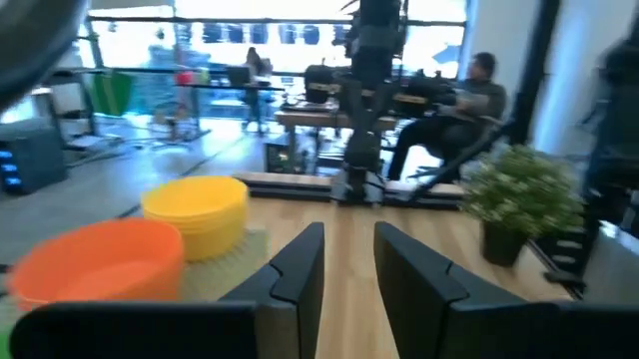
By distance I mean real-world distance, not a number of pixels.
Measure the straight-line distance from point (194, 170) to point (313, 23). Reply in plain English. They're about 2.46 m apart.
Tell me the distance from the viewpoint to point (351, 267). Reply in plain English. The camera is 0.59 m from point (351, 267).
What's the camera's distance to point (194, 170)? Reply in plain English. The camera is 3.62 m from point (194, 170).
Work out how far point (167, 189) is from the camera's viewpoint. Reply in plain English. Somewhere near 0.40 m.
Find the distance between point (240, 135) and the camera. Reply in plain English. 4.96 m from the camera.
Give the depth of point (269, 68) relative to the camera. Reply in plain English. Depth: 4.49 m.
